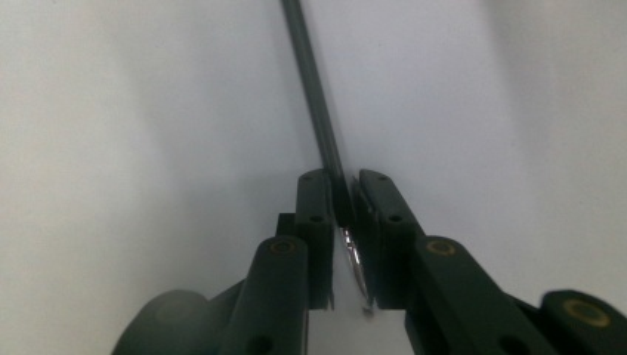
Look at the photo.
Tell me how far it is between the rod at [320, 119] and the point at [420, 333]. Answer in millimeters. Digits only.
68
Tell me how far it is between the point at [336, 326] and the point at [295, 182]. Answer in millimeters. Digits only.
55
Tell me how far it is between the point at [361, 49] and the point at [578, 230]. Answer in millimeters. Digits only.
95
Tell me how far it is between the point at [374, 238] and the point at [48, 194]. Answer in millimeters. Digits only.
116
